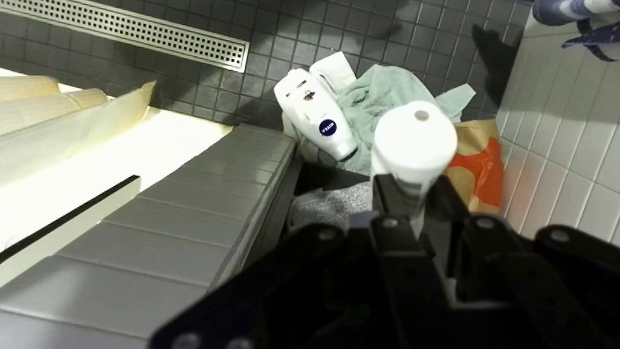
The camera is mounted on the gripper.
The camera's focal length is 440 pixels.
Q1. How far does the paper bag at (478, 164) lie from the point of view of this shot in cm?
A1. 81 cm

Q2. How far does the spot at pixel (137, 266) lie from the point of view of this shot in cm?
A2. 38 cm

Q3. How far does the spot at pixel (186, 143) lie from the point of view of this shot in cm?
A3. 95 cm

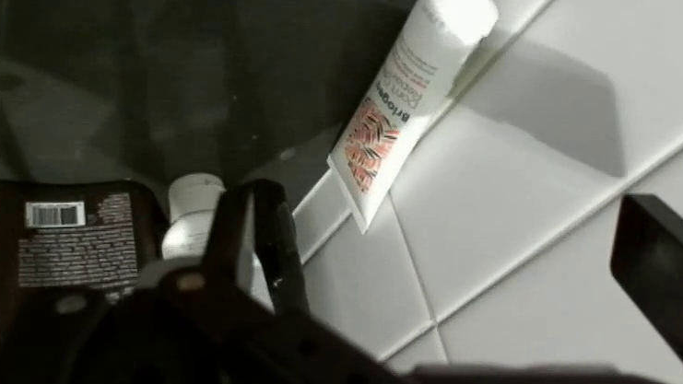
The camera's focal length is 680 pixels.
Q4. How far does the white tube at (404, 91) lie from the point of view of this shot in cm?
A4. 27 cm

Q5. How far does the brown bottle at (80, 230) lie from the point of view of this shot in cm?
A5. 30 cm

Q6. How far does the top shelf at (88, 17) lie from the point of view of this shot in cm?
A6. 23 cm

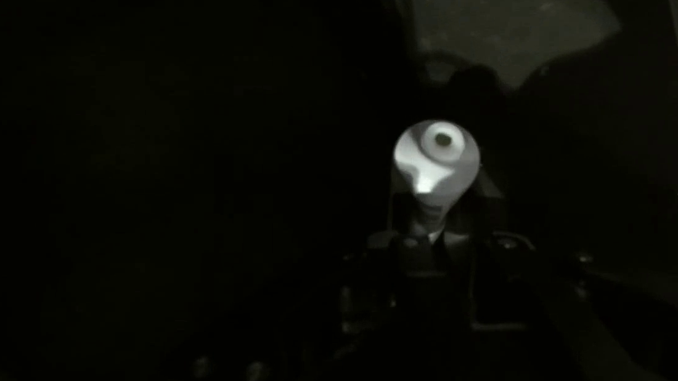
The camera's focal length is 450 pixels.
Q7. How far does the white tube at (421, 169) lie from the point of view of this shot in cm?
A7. 14 cm

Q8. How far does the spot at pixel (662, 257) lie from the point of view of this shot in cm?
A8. 19 cm

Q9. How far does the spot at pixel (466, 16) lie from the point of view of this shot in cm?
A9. 21 cm

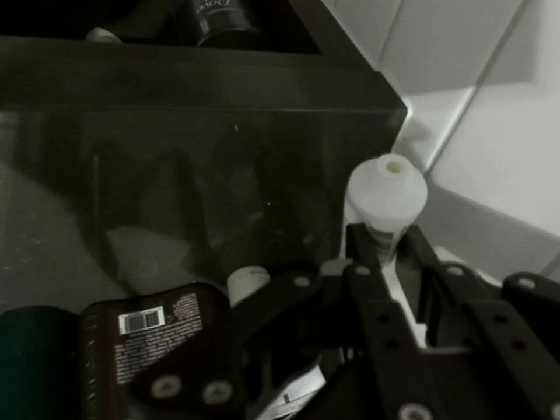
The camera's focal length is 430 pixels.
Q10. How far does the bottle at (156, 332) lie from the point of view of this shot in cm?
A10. 25 cm

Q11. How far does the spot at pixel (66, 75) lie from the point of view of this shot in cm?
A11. 18 cm

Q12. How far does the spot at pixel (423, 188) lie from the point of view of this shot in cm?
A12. 15 cm

